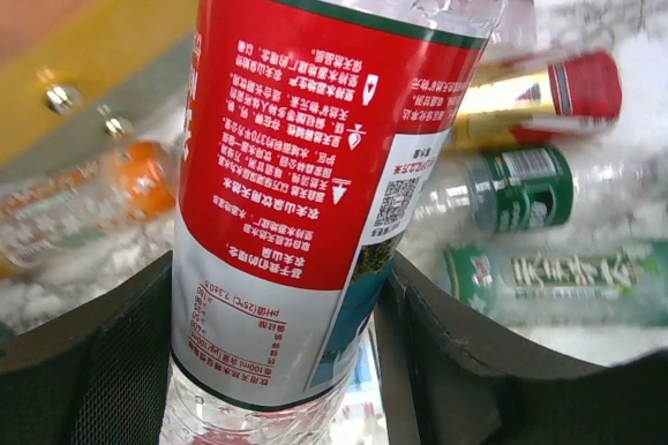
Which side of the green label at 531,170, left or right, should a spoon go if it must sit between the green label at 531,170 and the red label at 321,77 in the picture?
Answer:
left
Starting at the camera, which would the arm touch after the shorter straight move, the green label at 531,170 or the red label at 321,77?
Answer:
the red label
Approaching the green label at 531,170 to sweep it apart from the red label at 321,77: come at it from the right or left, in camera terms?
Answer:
left
